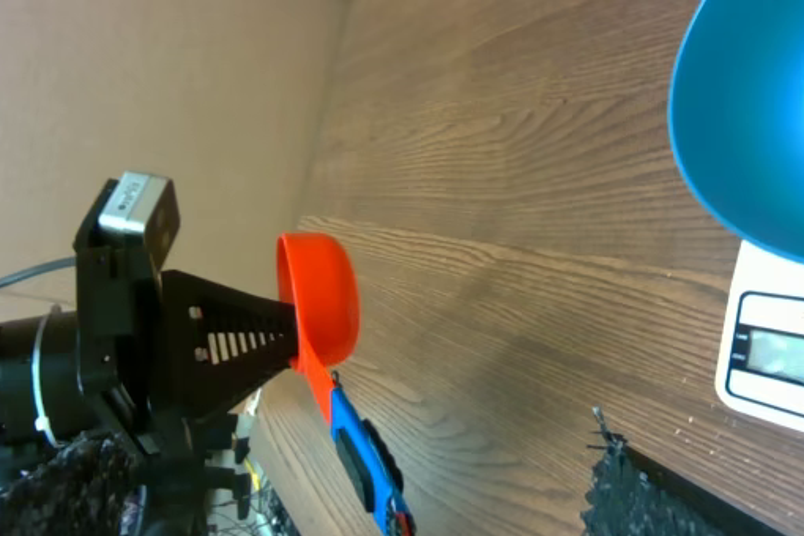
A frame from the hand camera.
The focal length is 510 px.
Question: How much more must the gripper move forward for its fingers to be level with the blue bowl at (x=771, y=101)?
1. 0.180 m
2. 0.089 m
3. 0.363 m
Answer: 1

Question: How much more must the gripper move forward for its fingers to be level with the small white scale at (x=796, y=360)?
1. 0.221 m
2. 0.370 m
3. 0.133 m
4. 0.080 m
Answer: 3

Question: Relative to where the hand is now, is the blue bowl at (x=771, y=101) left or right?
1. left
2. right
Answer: 2

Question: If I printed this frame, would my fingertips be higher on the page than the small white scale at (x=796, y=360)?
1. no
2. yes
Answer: 1

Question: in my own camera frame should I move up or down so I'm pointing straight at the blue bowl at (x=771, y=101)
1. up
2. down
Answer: 1

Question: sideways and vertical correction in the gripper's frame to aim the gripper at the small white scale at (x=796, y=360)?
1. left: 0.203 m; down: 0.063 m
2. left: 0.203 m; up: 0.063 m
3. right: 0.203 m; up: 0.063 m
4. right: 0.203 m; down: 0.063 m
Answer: 4

